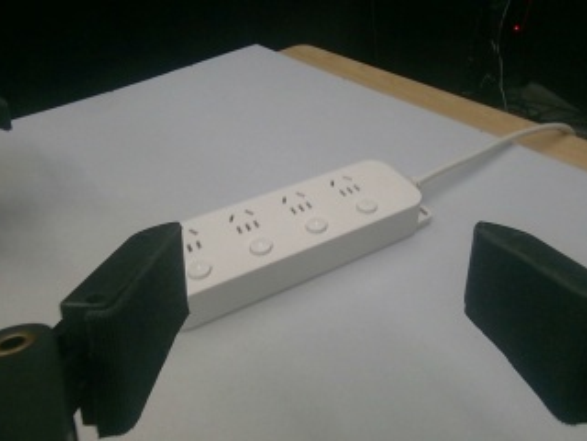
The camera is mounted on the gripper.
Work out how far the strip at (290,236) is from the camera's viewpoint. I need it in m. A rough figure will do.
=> 0.27
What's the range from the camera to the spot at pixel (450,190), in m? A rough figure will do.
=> 0.35
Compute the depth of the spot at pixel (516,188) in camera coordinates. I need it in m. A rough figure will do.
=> 0.35
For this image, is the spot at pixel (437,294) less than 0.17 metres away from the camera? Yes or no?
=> No.
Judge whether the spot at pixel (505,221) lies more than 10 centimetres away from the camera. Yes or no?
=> Yes.
